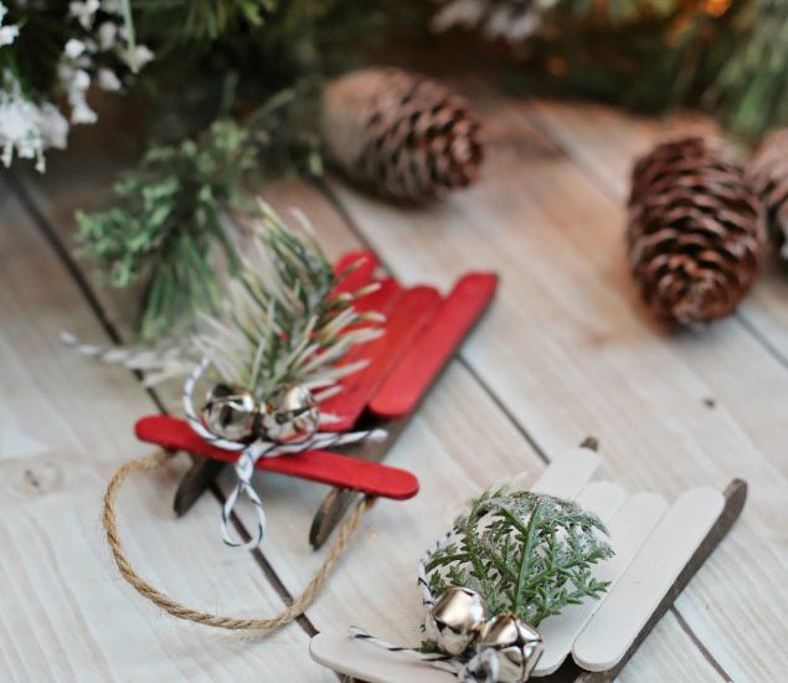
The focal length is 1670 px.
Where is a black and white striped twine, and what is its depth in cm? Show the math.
Pixel: (256, 455)
Edge pixels: (191, 427), (385, 437)
Apparent span = √((385 - 191)² + (437 - 427)²) = 194 px
Actual span ≈ 4.3 cm
Distance = focal length · actual span / apparent span = 1670 · 4.3 / 194 = 37.0 cm
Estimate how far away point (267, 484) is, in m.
0.387
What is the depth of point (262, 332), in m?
0.390
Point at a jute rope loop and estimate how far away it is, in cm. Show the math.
Pixel: (210, 617)
Edge pixels: (108, 535), (324, 583)
Apparent span = √((324 - 108)² + (583 - 535)²) = 221 px
Actual span ≈ 4.7 cm
Distance = focal length · actual span / apparent span = 1670 · 4.7 / 221 = 35.5 cm
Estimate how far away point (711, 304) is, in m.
0.419
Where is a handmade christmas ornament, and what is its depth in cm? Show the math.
Pixel: (299, 388)
Edge pixels: (124, 578), (467, 276)
Apparent span = √((467 - 124)² + (578 - 276)²) = 457 px
Actual span ≈ 10.6 cm
Distance = focal length · actual span / apparent span = 1670 · 10.6 / 457 = 38.7 cm
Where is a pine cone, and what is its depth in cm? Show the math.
Pixel: (691, 231)
Edge pixels: (689, 139), (696, 321)
Apparent span = √((696 - 689)² + (321 - 139)²) = 182 px
Actual span ≈ 4.6 cm
Distance = focal length · actual span / apparent span = 1670 · 4.6 / 182 = 42.2 cm
